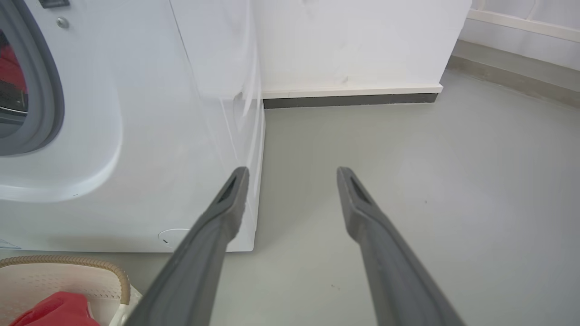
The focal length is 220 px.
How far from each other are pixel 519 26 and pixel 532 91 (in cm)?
38.5

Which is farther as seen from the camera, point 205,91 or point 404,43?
point 404,43

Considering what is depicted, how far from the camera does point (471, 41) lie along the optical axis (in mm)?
1206

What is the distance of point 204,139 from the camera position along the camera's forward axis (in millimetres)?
248

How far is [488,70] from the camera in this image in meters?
1.017

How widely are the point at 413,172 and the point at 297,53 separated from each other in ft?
1.769

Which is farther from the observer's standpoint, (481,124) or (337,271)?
(481,124)

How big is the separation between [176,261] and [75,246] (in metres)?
0.589

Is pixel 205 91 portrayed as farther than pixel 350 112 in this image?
No

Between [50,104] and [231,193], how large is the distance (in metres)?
0.283

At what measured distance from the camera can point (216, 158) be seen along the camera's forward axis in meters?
0.271

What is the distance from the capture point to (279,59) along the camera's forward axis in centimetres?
78.4

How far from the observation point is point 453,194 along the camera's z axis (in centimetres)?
59.0

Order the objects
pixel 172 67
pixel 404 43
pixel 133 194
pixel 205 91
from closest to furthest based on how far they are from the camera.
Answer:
1. pixel 172 67
2. pixel 205 91
3. pixel 133 194
4. pixel 404 43

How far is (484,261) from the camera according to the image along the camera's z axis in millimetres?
466

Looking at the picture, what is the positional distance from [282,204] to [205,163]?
35.0 centimetres

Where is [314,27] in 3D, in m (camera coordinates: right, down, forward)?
(0.083, -0.428, 0.716)

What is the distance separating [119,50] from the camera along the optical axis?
0.581 feet

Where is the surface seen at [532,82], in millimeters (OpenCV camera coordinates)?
(1065, -344, 922)

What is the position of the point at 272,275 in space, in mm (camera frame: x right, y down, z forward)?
(-34, 241, 470)

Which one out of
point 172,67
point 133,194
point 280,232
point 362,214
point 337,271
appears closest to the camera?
point 362,214

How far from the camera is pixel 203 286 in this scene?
61mm
